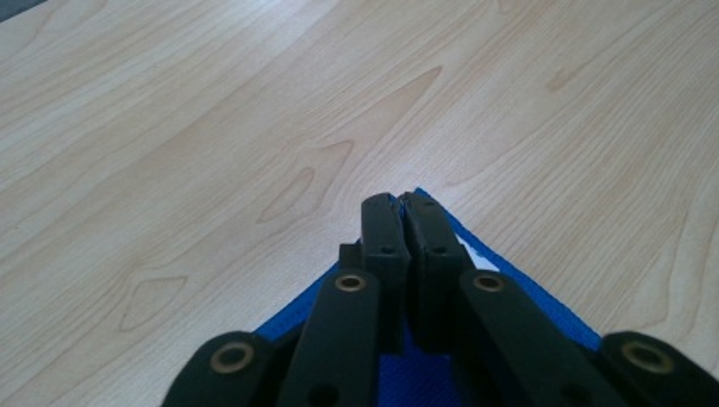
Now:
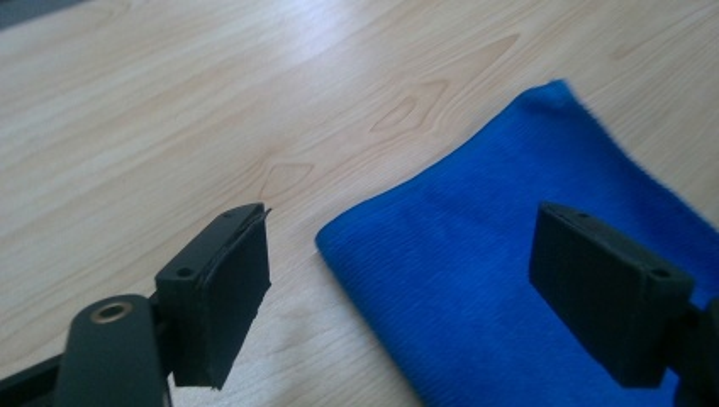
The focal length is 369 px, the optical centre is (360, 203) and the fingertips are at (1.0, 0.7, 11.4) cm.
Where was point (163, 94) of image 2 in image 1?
[0, 193]
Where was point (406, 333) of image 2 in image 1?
out of view
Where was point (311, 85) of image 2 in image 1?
[188, 164]
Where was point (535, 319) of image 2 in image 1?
out of view
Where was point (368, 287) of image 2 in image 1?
out of view
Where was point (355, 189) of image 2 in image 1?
[237, 304]
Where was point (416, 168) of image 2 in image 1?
[310, 269]
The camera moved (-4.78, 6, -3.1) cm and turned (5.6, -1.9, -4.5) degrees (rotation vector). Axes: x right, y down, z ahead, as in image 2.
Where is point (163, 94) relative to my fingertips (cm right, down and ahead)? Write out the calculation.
Same point in image 1: (0, 193)
Lens distortion: small
Corrected for the turn = (0, 193) rotated by (-5.6, 1.9, 4.5) degrees = (24, 202)
Parallax in x = 24 - 163 = -139 px
Pixels from centre = 24 - 360 = -336 px
Depth = (focal length * move right - pixels from centre * move ahead) / parallax = (369 * (-4.78) - (-336) * (-3.1)) / (-139) = (-1763.82 - 1041.6) / (-139) = -2805.42 / (-139) = 20.2 cm
Right of the camera = (x - centre x) * depth / focal length = (163 - 360) * 20.2 / 369 = -10.8 cm
Down from the camera = (y - centre y) * depth / focal length = (94 - 203) * 20.2 / 369 = -6.0 cm
From the fingertips = (right, down, depth) - fingertips = (-10.8, -6.0, 20.2) - (1.0, 0.7, 11.4) = (-11.8, -6.7, 8.8) cm
Between the fingers? no
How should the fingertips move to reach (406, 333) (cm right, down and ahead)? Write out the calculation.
Same point in image 1: out of view, so can't triangulate
Estimated depth ≈ 14.4 cm
Right of the camera = (x - centre x) * depth / focal length = (406 - 360) * 14.4 / 369 = 1.8 cm
Down from the camera = (y - centre y) * depth / focal length = (333 - 203) * 14.4 / 369 = 5.1 cm
From the fingertips = (right, down, depth) - fingertips = (1.8, 5.1, 14.4) - (1.0, 0.7, 11.4) = (0.8, 4.4, 3.0) cm
Between the fingers? no
